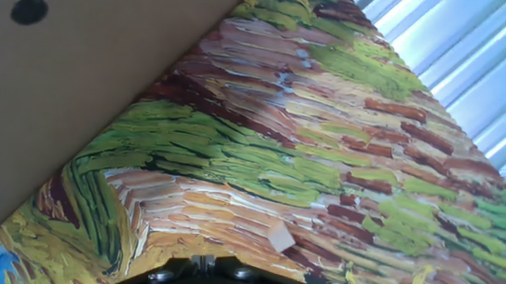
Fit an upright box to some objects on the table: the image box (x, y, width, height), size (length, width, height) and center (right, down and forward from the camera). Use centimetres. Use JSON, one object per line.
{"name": "small white cube", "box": [267, 221, 28, 31], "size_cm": [2.2, 2.0, 1.8], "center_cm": [2.4, 8.8, 39.9]}

